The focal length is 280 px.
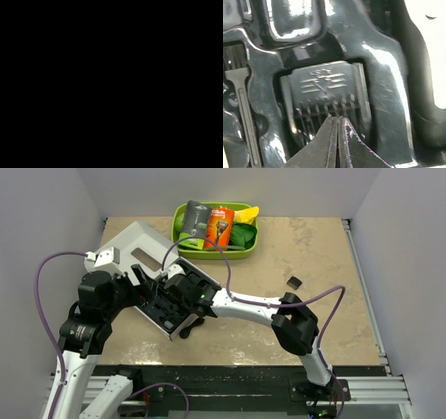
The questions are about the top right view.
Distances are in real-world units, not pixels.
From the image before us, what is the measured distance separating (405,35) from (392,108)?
4.0cm

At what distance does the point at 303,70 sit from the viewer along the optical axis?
156 mm

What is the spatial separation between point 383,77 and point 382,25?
0.028 meters

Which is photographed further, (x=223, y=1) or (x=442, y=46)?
(x=223, y=1)

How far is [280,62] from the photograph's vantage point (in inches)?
5.98

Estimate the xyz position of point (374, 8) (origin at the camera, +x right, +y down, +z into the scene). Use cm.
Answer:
(2.2, -4.0, 15.2)

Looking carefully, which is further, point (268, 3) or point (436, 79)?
point (268, 3)

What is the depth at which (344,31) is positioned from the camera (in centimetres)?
14.9

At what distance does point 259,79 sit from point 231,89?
16 mm

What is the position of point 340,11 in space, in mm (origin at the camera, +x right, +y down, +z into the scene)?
(3, -38, 148)

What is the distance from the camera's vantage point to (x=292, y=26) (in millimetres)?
177

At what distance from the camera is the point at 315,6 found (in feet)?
0.574

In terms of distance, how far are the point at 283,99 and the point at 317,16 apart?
0.056 m

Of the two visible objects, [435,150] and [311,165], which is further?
[435,150]

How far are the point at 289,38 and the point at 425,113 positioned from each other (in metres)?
0.094

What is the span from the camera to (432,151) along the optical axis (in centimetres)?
15.8

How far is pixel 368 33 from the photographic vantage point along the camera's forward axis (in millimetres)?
149

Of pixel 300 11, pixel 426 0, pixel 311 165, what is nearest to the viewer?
pixel 311 165

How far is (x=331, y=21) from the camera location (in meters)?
0.149

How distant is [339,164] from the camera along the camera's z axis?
0.086 m

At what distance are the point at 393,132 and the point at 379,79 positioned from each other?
0.030 meters

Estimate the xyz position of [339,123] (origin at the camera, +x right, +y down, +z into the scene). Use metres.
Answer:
(0.002, 0.019, 0.131)

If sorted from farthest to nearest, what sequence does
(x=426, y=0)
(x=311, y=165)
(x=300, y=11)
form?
(x=300, y=11) > (x=426, y=0) > (x=311, y=165)
